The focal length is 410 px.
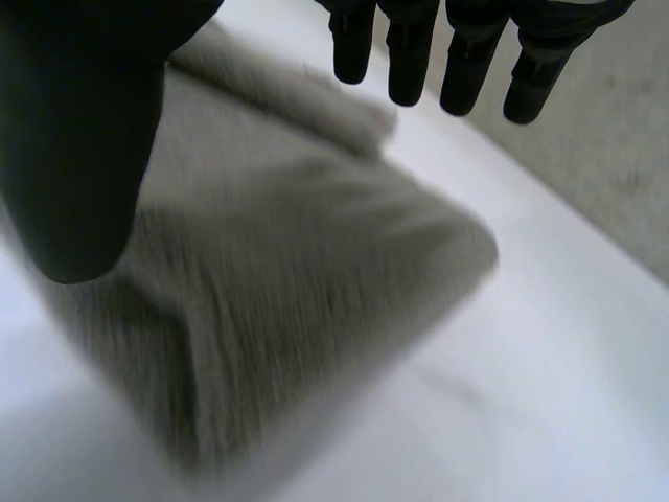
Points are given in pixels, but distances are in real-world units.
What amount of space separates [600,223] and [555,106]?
17.8cm

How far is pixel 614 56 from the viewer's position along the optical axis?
0.53 metres

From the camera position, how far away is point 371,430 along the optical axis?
0.770 ft

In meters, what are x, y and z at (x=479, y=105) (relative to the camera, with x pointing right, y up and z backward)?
(0.237, 0.227, -0.654)

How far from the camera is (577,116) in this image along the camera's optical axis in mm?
570

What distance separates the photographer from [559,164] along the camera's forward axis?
1.952 ft

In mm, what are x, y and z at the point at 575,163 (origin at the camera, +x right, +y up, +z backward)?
(348, 119, -582)

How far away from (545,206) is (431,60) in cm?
33.1

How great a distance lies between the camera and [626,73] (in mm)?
527

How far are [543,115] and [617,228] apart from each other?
19.0cm

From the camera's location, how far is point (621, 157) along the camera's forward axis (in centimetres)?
54.7

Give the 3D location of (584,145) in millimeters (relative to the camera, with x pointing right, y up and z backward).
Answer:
(355, 142, -571)

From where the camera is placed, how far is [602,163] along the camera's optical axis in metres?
0.56

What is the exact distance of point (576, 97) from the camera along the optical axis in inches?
22.34

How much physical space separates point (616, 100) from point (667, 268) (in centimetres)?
23.1

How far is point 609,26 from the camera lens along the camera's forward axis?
1.739 ft

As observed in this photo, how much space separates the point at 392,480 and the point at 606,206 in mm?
526

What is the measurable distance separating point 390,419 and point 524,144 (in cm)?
52.7
